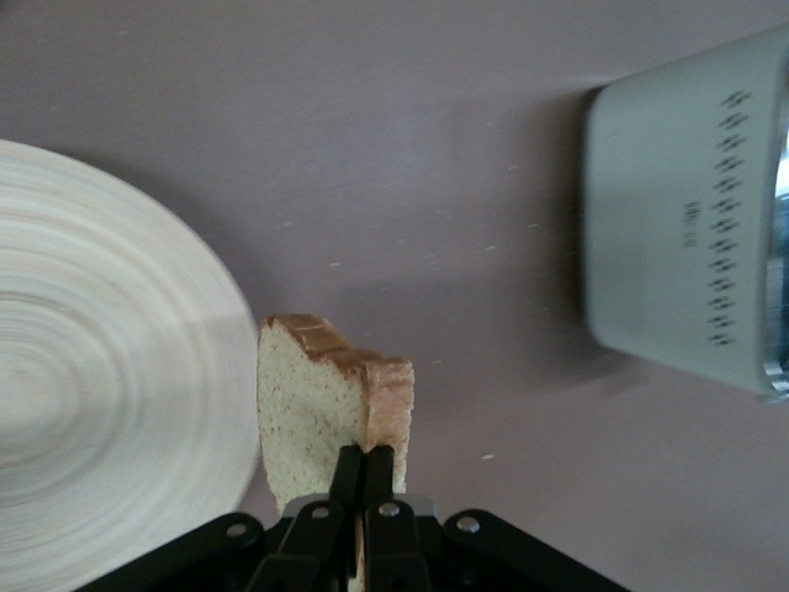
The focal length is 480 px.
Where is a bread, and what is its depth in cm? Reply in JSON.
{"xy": [323, 405], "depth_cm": 15.9}
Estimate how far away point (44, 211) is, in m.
0.27
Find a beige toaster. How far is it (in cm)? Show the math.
Position in the image: (684, 247)
Edge pixels: (684, 58), (684, 370)
Size in pixels = 370 - 58 = 312 px
Real size ≈ 23.3 cm
Distance = focal length × real size / size in pixels = 480 × 23.3 / 312 = 35.8 cm
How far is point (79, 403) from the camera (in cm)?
30.1
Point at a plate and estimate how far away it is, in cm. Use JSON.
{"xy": [99, 382], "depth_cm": 30.2}
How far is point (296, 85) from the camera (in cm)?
33.0
